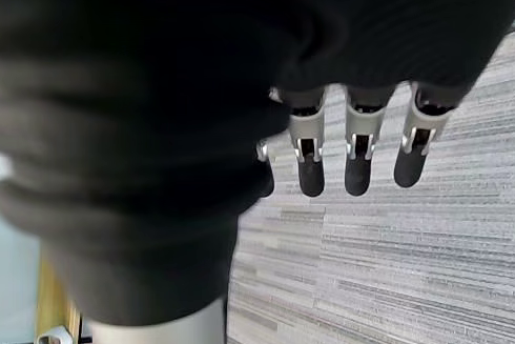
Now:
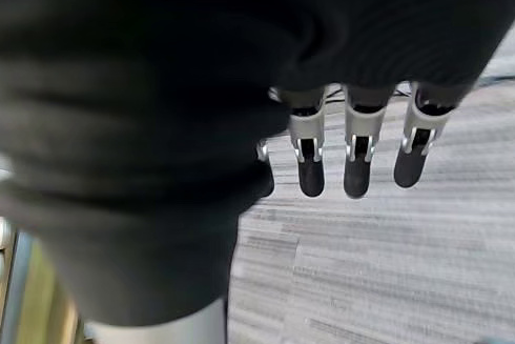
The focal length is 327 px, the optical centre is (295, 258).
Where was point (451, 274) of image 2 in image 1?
[467, 227]
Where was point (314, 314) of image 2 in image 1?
[342, 275]
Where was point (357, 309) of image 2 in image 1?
[381, 268]
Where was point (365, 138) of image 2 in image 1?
on the gripper
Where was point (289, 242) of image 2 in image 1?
[317, 212]
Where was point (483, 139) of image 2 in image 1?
[498, 91]
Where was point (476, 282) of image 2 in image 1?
[492, 233]
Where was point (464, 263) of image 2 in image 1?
[479, 216]
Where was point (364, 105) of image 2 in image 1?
on the gripper
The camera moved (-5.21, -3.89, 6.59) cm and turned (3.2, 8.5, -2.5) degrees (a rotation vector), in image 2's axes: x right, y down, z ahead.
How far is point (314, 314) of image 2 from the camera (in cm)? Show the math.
Same point in image 1: (342, 275)
Lens distortion: small
With the camera's turn undone = (342, 275) rotated by (-3.2, -8.5, 2.5) degrees = (292, 294)
Disparity in x = 292 − 314 = -22 px
Pixels from centre = 292 − 295 = -3 px
Depth = (focal length × move right − pixels from centre × move ahead) / disparity = (327 × (-5.21) − (-3) × 6.59) / (-22) = (-1703.67 − (-19.77)) / (-22) = -1683.9 / (-22) = 76.5 cm
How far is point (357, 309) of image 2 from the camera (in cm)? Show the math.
Same point in image 1: (381, 268)
Lens distortion: small
With the camera's turn undone = (381, 268) rotated by (-3.2, -8.5, 2.5) degrees = (330, 288)
Disparity in x = 330 − 357 = -27 px
Pixels from centre = 330 − 295 = 35 px
Depth = (focal length × move right − pixels from centre × move ahead) / disparity = (327 × (-5.21) − 35 × 6.59) / (-27) = (-1703.67 − 230.65) / (-27) = -1934.32 / (-27) = 71.6 cm
